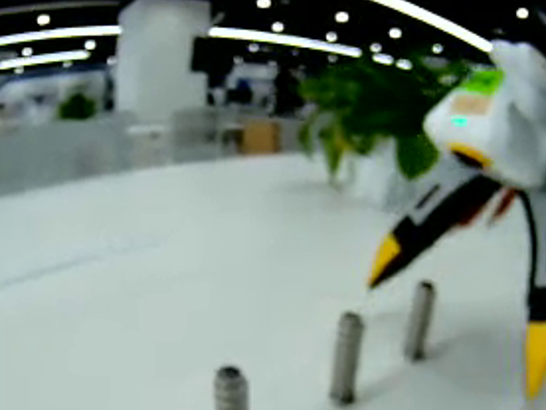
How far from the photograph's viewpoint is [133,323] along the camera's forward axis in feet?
1.043

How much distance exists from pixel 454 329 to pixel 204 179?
712 mm

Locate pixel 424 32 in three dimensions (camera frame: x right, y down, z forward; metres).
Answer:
(2.107, -2.701, 5.685)

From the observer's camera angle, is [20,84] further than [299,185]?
Yes

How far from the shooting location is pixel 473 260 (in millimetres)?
479

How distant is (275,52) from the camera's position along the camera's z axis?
19.411 ft

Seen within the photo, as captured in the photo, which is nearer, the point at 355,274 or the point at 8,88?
the point at 355,274

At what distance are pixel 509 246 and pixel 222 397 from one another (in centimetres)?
53.0

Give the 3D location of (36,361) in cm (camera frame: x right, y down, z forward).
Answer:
(-17.9, 10.1, 26.1)

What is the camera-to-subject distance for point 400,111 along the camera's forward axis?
0.651 metres

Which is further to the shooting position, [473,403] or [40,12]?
[40,12]

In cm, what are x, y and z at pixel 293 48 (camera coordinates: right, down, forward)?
(24.4, -232.7, 592.2)

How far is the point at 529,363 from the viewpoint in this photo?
0.654 feet

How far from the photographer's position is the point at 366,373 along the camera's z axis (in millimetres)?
256

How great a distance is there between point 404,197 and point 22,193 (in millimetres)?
864

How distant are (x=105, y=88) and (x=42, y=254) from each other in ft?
18.899

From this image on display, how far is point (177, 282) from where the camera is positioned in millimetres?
396

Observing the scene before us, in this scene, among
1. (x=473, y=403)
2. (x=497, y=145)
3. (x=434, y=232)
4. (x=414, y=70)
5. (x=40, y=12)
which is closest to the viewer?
(x=497, y=145)

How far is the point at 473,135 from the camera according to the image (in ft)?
0.672

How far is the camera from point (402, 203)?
0.747 metres

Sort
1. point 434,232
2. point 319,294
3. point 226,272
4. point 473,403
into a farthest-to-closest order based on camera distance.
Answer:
point 226,272 > point 319,294 > point 434,232 > point 473,403

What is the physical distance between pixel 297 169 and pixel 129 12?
15.269ft

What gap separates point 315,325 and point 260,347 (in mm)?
54
